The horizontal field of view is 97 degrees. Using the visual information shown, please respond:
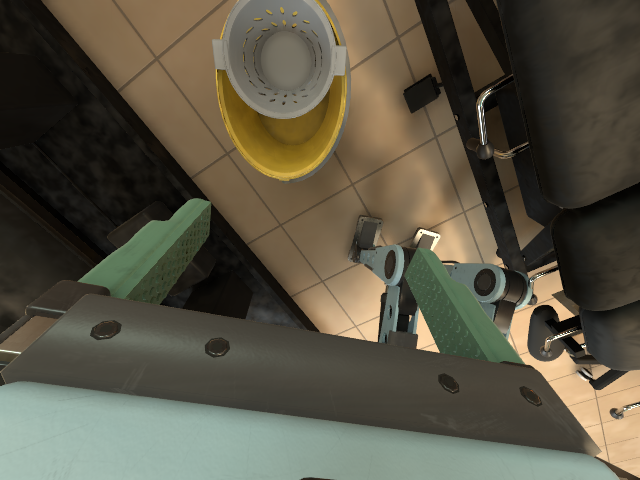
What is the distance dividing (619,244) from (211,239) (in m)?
1.064

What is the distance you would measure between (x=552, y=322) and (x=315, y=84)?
91.3 centimetres

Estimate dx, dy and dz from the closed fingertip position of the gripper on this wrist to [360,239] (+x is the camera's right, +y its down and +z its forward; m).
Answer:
(0.151, -0.002, 0.879)

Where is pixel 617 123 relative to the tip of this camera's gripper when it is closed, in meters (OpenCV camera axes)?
(0.369, -0.144, 0.194)

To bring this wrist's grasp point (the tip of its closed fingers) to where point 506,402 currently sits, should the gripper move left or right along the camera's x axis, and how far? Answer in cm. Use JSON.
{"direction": "right", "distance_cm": 4.4}

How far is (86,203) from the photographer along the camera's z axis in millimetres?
975

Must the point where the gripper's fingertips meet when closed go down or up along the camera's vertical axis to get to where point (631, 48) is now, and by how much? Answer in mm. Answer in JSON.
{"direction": "up", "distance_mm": 210}

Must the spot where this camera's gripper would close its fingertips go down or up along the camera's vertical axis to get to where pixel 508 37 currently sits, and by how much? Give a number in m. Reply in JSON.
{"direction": "up", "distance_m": 0.255}

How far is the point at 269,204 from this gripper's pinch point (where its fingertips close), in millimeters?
883

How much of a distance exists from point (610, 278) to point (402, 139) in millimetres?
623

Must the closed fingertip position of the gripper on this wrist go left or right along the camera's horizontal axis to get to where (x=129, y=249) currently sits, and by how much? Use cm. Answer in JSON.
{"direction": "left", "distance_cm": 6.1}

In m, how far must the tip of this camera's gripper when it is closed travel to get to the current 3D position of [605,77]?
0.416

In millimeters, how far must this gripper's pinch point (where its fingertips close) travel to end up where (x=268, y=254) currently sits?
980

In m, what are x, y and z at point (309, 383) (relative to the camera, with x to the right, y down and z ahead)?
(-0.002, 0.028, 0.054)

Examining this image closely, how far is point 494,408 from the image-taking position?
6.0cm

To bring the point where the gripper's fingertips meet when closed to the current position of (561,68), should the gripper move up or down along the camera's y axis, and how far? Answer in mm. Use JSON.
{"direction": "up", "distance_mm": 202}

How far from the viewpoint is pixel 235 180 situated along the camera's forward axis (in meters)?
0.964

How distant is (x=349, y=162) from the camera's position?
939mm

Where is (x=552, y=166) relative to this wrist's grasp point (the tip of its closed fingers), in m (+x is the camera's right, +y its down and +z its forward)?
(0.337, -0.106, 0.251)

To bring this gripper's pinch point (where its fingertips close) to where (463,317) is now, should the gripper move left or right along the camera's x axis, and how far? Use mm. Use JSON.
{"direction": "right", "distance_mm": 58}
